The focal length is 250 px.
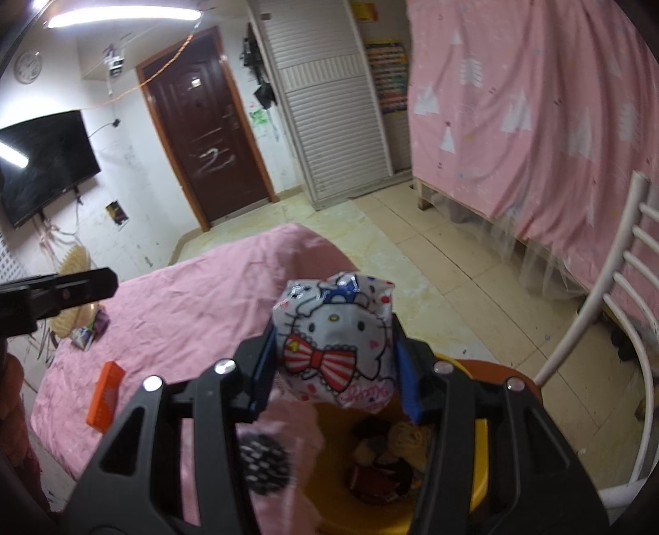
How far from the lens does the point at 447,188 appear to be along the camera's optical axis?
52.35 inches

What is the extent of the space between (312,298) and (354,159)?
2097 millimetres

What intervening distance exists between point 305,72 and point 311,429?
2.043 meters

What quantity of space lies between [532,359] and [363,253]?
111.4 centimetres

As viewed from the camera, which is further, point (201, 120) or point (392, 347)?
point (201, 120)

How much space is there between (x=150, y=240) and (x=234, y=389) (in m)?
2.389

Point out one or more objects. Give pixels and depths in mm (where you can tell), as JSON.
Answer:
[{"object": "cartoon wrapper", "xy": [334, 342], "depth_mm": 88}, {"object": "yellow bin", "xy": [474, 494]}]

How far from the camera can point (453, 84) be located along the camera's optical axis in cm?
97.4

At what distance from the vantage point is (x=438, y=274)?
1240 mm

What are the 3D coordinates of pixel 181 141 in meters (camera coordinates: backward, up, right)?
(-2.010, 1.185, -1.526)

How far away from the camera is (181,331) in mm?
244

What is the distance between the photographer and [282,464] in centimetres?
13.2

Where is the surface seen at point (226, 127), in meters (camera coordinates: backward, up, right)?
(-2.098, 1.303, -1.056)

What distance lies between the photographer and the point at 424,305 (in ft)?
3.666

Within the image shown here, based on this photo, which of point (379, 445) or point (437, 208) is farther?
point (437, 208)

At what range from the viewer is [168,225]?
226.2 cm

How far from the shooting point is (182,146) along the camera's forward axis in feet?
6.700

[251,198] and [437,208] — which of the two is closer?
[437,208]
